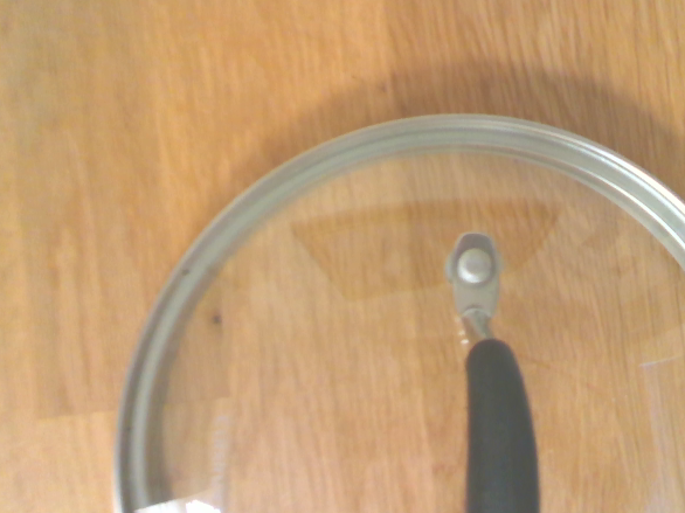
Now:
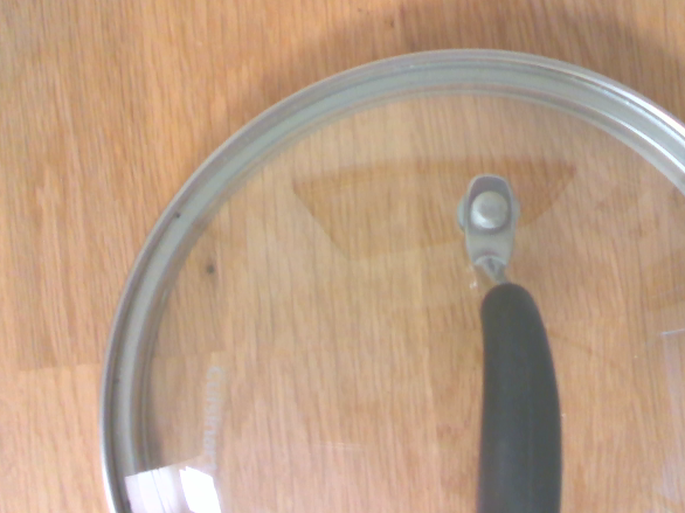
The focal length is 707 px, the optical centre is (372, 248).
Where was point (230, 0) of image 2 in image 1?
[234, 70]
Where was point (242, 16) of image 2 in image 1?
[245, 85]
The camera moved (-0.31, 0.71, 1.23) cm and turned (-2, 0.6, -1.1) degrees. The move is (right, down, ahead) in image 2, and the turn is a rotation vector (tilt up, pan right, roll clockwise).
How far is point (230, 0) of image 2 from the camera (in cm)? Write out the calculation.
Match in image 1: (234, 70)
Lens distortion: small
Without the rotation = (234, 70) rotated by (2, -0.6, 1.1) degrees = (229, 40)
Disparity in y = 40 − 0 = 40 px
Pixels from centre = 40 − 248 = -208 px
Depth = (focal length × move down − pixels from centre × move ahead) ÷ disparity = (707 × 0.71 − (-208) × 1.23) ÷ 40 = (501.97 − (-255.84)) ÷ 40 = 757.81 ÷ 40 = 18.9 cm
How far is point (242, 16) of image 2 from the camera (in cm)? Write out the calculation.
Match in image 1: (245, 85)
Lens distortion: small
Without the rotation = (245, 85) rotated by (2, -0.6, 1.1) degrees = (240, 56)
Disparity in y = 56 − 16 = 40 px
Pixels from centre = 56 − 248 = -192 px
Depth = (focal length × move down − pixels from centre × move ahead) ÷ disparity = (707 × 0.71 − (-192) × 1.23) ÷ 40 = (501.97 − (-236.16)) ÷ 40 = 738.13 ÷ 40 = 18.5 cm
